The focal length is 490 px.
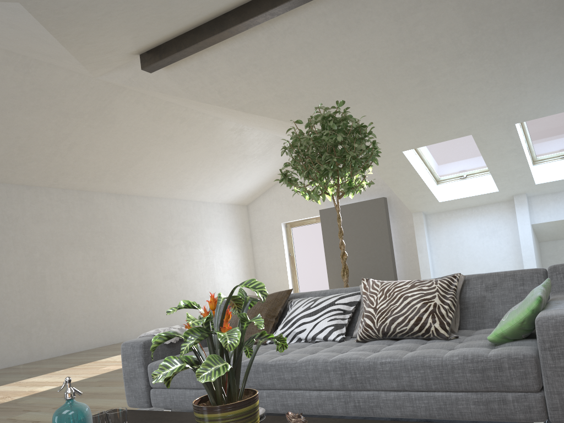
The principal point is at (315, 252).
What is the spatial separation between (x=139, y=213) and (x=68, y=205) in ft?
4.86

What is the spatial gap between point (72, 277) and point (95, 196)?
155 cm

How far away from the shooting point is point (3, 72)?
18.6ft

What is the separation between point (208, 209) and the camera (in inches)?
449

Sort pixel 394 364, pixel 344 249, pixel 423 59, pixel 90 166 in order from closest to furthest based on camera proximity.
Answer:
pixel 394 364, pixel 344 249, pixel 423 59, pixel 90 166

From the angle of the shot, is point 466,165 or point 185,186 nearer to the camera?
point 466,165

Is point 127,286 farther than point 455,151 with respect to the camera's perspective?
Yes

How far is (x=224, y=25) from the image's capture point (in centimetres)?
520

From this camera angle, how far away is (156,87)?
647cm

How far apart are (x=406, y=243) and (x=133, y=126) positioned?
5932mm

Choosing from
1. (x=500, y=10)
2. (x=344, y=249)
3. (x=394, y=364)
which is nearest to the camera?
(x=394, y=364)

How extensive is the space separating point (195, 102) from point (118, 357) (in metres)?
3.69

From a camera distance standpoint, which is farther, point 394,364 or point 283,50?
point 283,50

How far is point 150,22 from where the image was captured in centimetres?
461

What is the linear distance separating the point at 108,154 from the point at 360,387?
23.7 feet

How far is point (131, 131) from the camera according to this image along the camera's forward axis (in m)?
7.74

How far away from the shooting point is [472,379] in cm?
191

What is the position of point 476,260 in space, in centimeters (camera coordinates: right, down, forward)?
(298, 15, 907)

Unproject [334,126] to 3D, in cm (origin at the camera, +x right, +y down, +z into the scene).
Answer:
(13, -83, 326)

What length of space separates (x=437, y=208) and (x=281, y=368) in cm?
743

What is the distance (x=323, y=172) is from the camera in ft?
11.1

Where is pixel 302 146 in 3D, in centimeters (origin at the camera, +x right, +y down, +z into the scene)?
(-10, -75, 347)

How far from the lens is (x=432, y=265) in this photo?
9474mm
